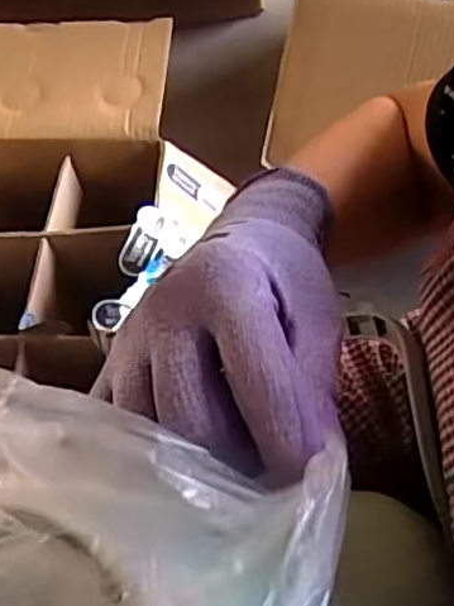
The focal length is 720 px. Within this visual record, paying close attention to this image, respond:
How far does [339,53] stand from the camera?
804 mm

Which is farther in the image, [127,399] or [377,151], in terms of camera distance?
[377,151]

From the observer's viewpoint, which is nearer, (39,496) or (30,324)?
(39,496)

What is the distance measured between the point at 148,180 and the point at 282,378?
640mm

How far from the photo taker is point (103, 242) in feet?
2.514

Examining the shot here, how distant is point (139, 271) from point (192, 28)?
72.7 centimetres

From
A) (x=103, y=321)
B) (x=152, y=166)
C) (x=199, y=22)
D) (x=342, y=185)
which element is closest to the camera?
(x=342, y=185)

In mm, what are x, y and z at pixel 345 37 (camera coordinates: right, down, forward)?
(134, -299, 791)

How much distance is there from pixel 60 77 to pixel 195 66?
1.655ft

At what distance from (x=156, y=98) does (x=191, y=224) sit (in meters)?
0.149

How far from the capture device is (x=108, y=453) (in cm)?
22.9

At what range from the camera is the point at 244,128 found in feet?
4.294

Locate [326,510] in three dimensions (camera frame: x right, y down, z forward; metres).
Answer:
(0.030, 0.061, 0.213)

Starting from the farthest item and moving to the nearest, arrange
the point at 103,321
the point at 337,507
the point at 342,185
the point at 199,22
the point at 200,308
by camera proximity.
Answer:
the point at 199,22 > the point at 103,321 > the point at 342,185 > the point at 200,308 > the point at 337,507

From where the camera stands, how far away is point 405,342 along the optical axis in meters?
0.421

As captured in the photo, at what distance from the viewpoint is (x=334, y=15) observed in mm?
780

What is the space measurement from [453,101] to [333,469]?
0.759 feet

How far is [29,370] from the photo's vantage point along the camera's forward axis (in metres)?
0.690

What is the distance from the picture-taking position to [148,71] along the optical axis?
31.72 inches

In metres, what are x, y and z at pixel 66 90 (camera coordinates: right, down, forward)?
(-0.177, -0.237, 0.811)

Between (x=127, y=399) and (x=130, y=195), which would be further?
(x=130, y=195)

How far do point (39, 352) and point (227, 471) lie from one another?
1.638 feet

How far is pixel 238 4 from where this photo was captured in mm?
1260
